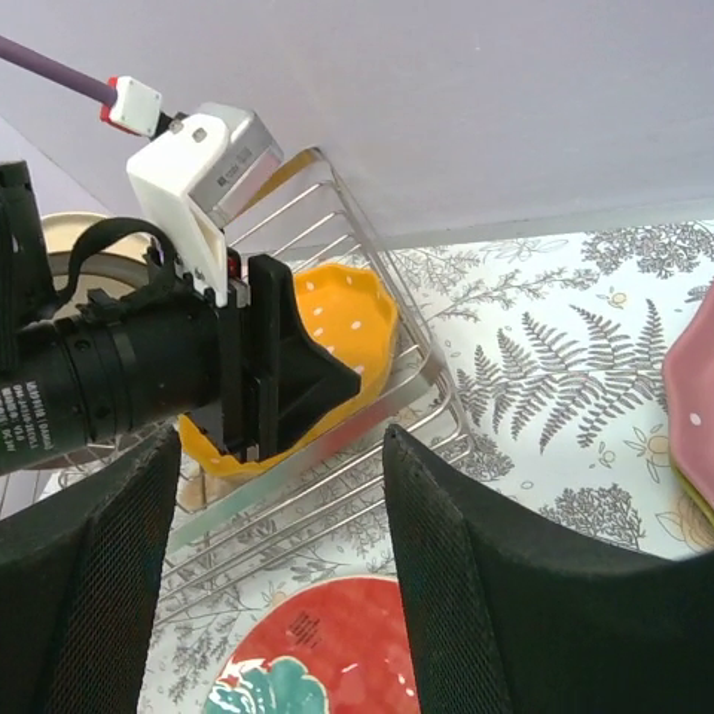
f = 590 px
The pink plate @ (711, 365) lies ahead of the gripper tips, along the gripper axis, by 9.7 cm.
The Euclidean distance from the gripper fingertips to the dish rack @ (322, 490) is 27.6 cm.
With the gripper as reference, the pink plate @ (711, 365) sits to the right.
